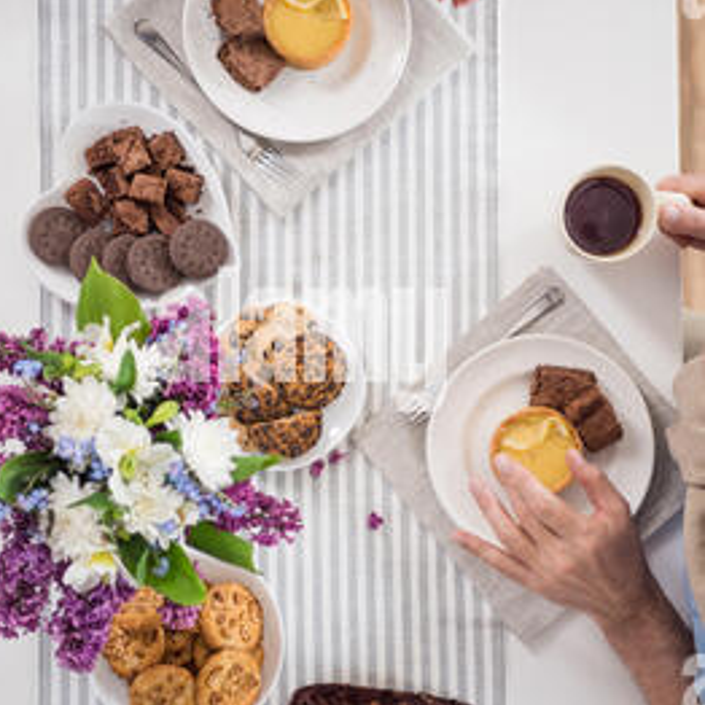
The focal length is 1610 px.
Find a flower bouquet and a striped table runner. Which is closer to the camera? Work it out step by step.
Flower bouquet: at (108, 472), depth ≈ 109.3 cm
Striped table runner: at (337, 574), depth ≈ 144.8 cm
Comparison: 109.3 < 144.8
Answer: flower bouquet
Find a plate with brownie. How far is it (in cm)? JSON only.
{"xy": [539, 423], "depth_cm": 140.0}
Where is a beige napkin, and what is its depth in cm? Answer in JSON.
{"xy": [413, 466], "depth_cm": 144.4}
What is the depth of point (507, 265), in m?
1.460
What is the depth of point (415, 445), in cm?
144.4
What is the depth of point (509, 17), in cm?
146.1
